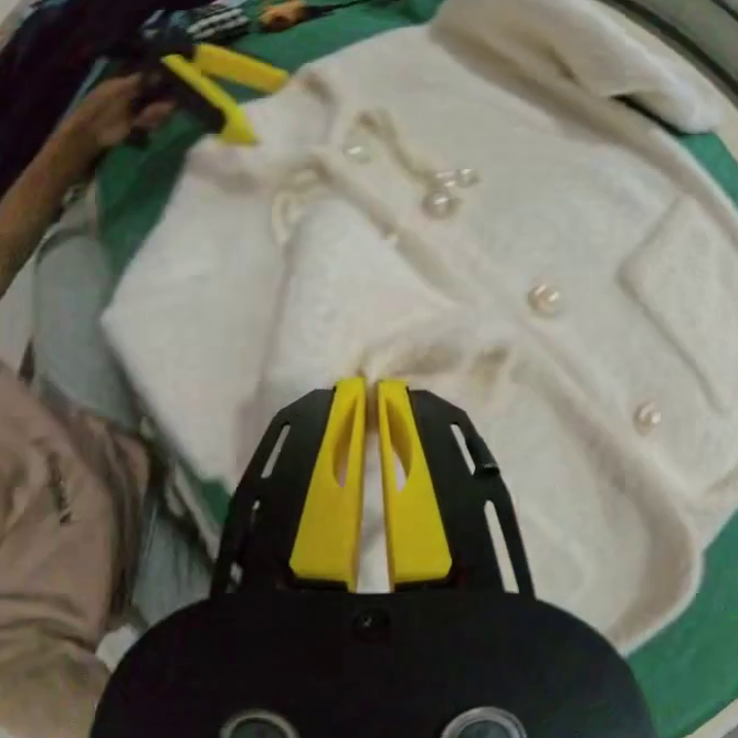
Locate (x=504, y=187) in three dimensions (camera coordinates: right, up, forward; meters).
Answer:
(0.124, 0.171, 0.245)

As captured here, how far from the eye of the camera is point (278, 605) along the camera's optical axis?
0.146 feet

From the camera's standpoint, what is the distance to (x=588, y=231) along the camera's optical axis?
220mm

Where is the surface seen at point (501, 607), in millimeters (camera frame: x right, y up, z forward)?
(24, -43, 43)

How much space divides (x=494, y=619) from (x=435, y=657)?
1.3cm

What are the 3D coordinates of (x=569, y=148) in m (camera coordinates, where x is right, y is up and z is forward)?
(0.201, 0.229, 0.231)

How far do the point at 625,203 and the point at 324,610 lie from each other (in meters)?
0.360

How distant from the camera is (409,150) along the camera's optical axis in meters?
0.265

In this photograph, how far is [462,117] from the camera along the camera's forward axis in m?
0.263

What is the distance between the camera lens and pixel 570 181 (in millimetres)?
229

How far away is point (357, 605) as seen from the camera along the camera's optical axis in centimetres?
4.5

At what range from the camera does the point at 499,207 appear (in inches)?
9.50

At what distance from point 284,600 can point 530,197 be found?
32.3 centimetres

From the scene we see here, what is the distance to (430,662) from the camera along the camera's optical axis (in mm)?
35

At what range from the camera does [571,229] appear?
8.85 inches
